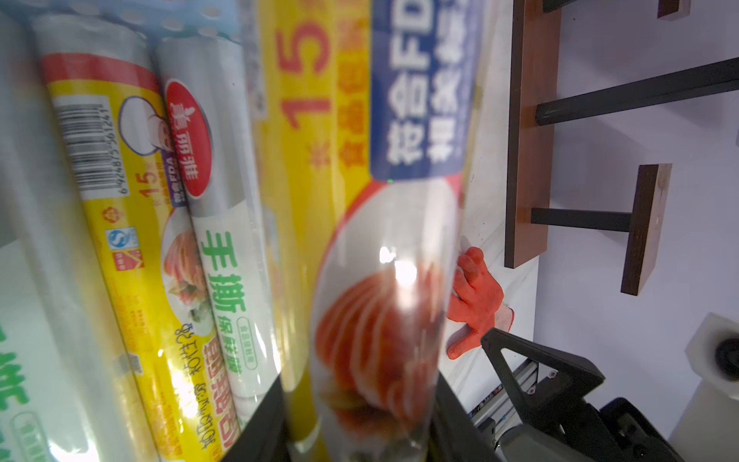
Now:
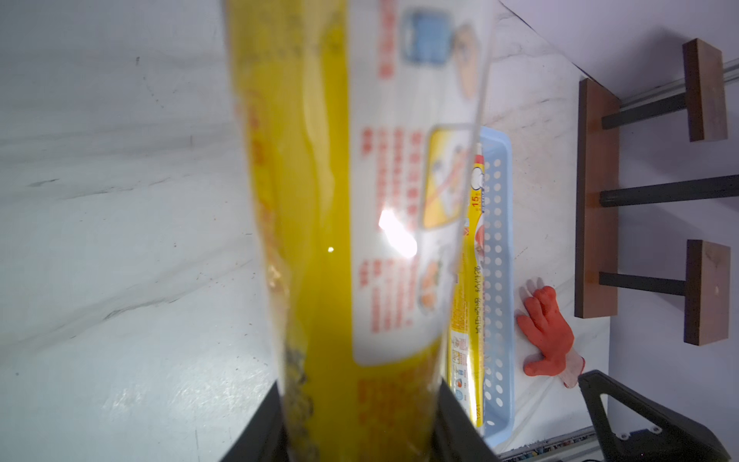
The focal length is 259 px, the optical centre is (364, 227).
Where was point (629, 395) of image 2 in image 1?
moved
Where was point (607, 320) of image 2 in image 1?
[536, 258]
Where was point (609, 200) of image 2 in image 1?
[546, 116]
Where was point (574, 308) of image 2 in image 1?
[504, 258]
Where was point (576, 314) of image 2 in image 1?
[506, 264]
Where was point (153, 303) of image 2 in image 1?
out of view
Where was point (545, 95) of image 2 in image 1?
out of view
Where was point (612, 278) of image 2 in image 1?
[545, 214]
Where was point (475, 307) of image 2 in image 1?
hidden
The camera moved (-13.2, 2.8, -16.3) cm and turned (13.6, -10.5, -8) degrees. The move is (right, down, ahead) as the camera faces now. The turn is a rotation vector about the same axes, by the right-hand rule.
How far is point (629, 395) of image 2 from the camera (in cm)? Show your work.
In image 1: it moved, so can't triangulate
Depth by eye ~ 18.5 cm
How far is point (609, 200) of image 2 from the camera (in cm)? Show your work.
In image 1: (546, 116)
Lens distortion: small
With the camera's turn undone = (546, 116) rotated by (-13.6, 10.5, 8) degrees = (624, 203)
Disparity in x = 624 - 609 = 15 px
Pixels from centre = 624 - 364 = 260 px
Depth = (focal length * move right - pixels from centre * move ahead) / disparity = (259 * (-13.2) - 260 * (-16.3)) / 15 = (-3418.8 - (-4238)) / 15 = 819.2 / 15 = 54.6 cm
